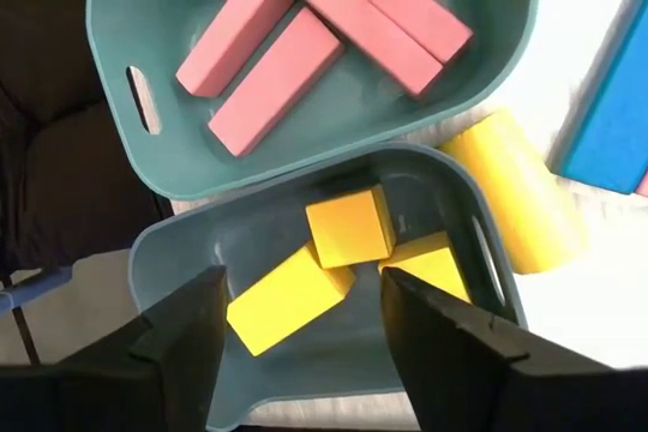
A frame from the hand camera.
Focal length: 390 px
Q1. Relative to the pink block at 243,24, where is the blue block at 605,161 along the camera's left/right, up/down and forward/back axes?
Options: left 13.5 cm, then down 6.5 cm, then back 3.2 cm | right 13.5 cm, then up 6.5 cm, then back 3.2 cm | right 13.5 cm, then down 6.5 cm, then back 3.2 cm | left 13.5 cm, then up 6.5 cm, then back 3.2 cm
A1. right 13.5 cm, then down 6.5 cm, then back 3.2 cm

Q2. Quick one: in the image, is the yellow cylinder right of the pink block at 243,24 or left of it?
Options: right | left
A2. right

Q3. The pink block at 243,24 is the goal: which vertical direction on screen gets the yellow cylinder there?
Options: up | down
A3. up

